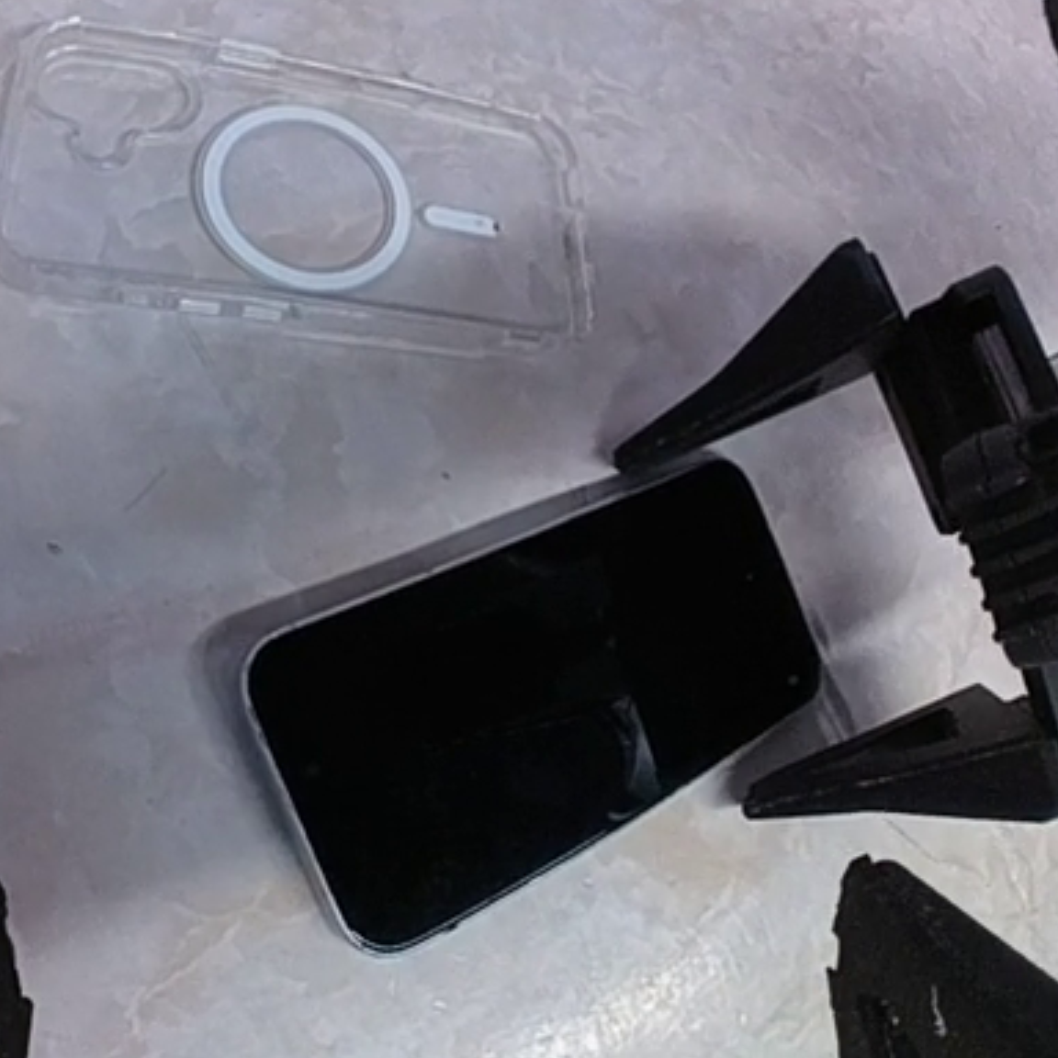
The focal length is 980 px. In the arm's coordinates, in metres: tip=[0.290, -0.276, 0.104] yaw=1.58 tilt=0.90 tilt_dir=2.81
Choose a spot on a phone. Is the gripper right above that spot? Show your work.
Phone: pixel (480, 717)
Going straight down, the gripper lands at: (238, 883)
Offset right in the picture ≈ 0.049 m
Offset up in the picture ≈ 0.035 m
Picture right, in the arm's axes = (cos(yaw), sin(yaw)) = (cos(1.58), sin(1.58)) = (-0.009, 1.000)
Picture up, in the arm's axes = (-sin(yaw), cos(yaw)) = (-1.000, -0.009)
Move = offset right × picture right + offset up × picture up = 0.049 × (-0.009, 1.000) + 0.035 × (-1.000, -0.009) = (-0.035, 0.049) m
Goal = tip + move = (0.290, -0.276) + (-0.035, 0.049) = (0.255, -0.227) m
Distance to move = √((-0.035)² + 0.049²) = 0.060 m
Lined up (within 0.02 m)? 0.060 ≥ 0.02, so no
